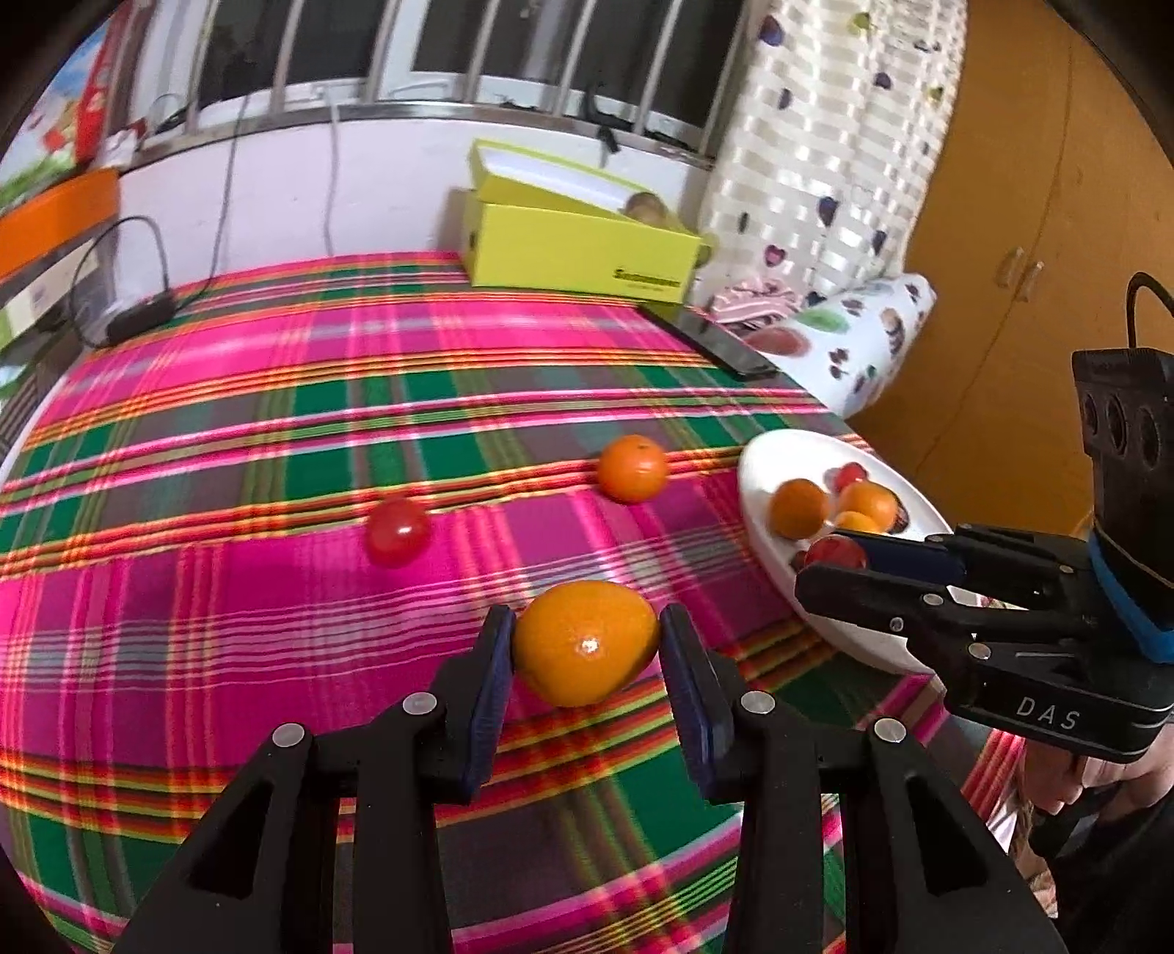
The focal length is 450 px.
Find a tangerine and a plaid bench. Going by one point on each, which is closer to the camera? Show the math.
Tangerine: at (632, 468), depth ≈ 22.3 cm
Plaid bench: at (221, 588), depth ≈ 14.6 cm
Depths: 14.6 < 22.3
Closer to the camera: plaid bench
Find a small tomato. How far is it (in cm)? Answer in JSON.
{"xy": [397, 530], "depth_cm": 17.0}
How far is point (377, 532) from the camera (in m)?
0.169
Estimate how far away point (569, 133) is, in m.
0.519
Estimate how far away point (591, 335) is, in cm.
39.4
